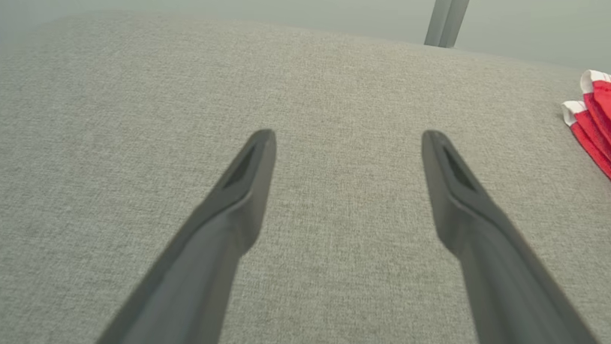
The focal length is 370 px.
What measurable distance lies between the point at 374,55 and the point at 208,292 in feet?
1.20

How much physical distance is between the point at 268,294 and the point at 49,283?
0.348 ft

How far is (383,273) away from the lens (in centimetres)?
20.1

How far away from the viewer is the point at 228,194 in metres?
0.08

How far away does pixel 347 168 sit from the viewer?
0.25 metres

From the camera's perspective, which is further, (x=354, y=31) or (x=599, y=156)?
(x=354, y=31)

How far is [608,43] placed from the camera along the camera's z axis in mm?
680

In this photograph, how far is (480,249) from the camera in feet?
0.24

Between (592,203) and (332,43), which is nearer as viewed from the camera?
(592,203)

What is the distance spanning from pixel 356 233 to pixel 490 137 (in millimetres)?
150

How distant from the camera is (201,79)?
32.2 cm

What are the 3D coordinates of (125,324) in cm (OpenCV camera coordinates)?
(-2.8, 2.3, 6.2)

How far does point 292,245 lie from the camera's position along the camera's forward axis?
0.688ft

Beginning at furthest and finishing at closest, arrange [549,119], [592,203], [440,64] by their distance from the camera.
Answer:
[440,64], [549,119], [592,203]

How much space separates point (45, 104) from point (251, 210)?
0.934ft

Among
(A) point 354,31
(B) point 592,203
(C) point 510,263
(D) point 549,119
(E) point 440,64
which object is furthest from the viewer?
(A) point 354,31

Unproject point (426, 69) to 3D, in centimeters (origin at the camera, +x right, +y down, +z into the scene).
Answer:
(13.0, -10.9, 36.9)

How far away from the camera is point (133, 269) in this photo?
0.20 m

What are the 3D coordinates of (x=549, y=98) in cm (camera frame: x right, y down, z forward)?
(24.6, -7.2, 33.7)

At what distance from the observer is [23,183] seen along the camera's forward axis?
0.23 m

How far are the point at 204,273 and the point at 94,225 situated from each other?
6.86 inches

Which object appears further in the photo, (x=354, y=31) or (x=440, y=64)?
(x=354, y=31)

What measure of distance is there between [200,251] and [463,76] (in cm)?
36.2
